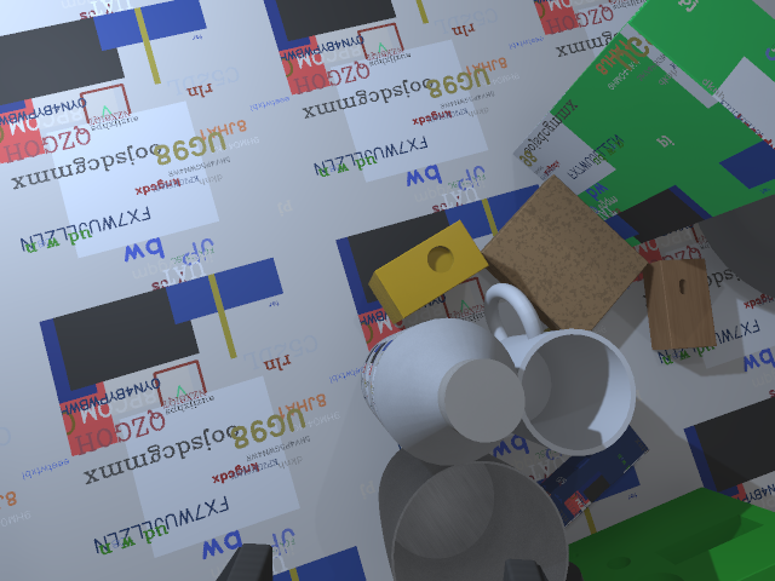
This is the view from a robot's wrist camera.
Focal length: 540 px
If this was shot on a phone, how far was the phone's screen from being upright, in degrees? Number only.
81
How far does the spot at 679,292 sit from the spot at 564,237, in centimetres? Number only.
9.3
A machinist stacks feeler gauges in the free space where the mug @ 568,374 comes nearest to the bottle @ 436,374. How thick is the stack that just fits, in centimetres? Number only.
0.8
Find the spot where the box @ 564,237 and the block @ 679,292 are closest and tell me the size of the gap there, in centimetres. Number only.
0.6
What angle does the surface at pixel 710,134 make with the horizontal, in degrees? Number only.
90
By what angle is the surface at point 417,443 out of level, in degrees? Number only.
62
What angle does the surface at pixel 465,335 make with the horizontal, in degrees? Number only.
62
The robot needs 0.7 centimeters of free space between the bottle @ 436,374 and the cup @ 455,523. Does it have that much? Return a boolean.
false
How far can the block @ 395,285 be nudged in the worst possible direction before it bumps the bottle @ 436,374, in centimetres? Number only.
0.7
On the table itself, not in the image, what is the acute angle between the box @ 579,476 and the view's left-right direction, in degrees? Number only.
38
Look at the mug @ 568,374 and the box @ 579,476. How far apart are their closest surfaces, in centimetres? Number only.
3.6
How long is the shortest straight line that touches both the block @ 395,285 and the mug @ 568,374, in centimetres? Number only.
1.2
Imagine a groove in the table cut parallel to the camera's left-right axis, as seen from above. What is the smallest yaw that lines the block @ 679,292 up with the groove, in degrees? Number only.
86
